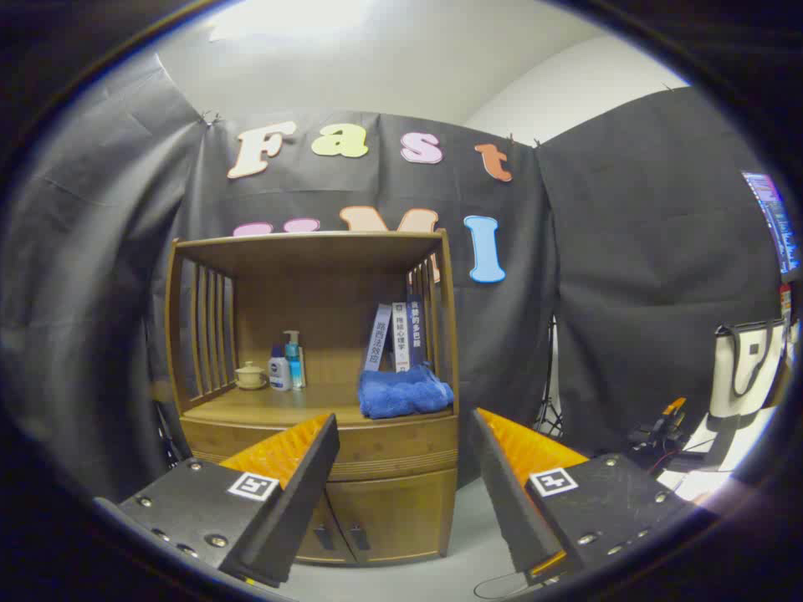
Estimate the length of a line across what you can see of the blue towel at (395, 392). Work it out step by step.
Physical size ≈ 16.3 cm
Edge pixels: (358, 396), (449, 387)
Apparent size = √((449 − 358)² + (396 − 387)²) = 91 px
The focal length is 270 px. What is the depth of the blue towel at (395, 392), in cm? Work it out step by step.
Distance = focal length × physical size ÷ apparent size = 270 × 16.3 ÷ 91 = 48.4 cm
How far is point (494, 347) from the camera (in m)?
0.976
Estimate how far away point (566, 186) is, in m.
1.022
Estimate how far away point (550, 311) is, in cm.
109.7
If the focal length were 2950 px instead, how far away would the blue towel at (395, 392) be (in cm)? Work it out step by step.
Distance = focal length × physical size ÷ apparent size = 2950 × 16.3 ÷ 91 = 528.4 cm
